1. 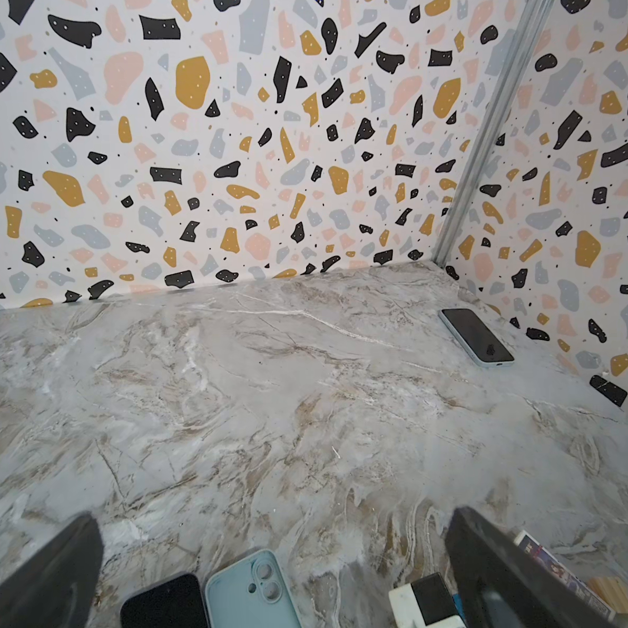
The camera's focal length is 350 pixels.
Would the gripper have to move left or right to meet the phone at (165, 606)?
It's left for the phone at (165, 606).
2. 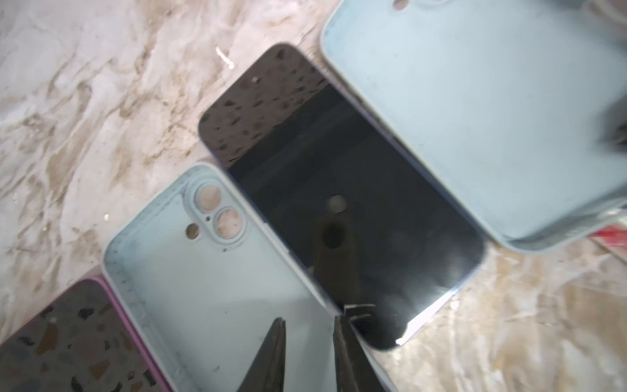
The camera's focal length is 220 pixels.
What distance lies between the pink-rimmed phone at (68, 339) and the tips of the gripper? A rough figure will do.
Something like 5 inches.
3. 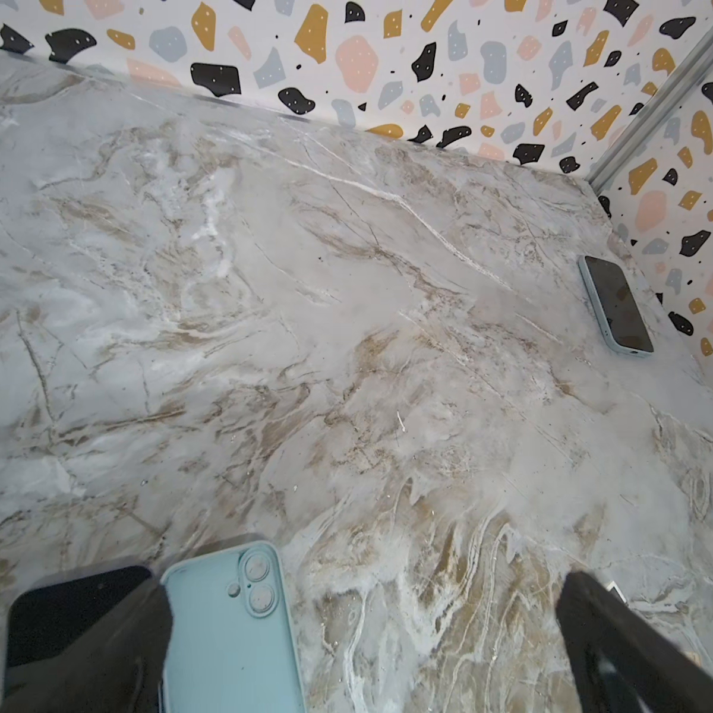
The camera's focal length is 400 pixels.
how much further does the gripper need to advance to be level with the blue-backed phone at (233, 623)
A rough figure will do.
Still 4 inches.
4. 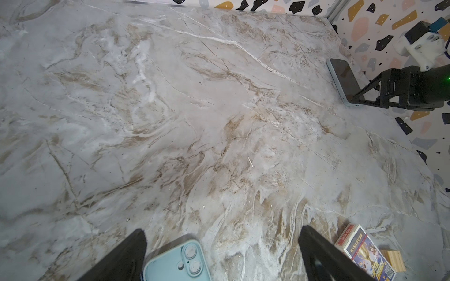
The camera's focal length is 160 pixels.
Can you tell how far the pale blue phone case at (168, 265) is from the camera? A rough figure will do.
Close to 8 inches.
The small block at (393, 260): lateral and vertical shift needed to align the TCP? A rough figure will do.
Jog 12 inches right and 8 inches down.
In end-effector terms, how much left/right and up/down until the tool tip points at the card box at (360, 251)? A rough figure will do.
Adjust 9 inches right and 7 inches down.
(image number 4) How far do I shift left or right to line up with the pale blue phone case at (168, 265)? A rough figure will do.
3 inches left.
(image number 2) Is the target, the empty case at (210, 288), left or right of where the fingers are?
That's left.
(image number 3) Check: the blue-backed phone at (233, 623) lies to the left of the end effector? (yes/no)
yes
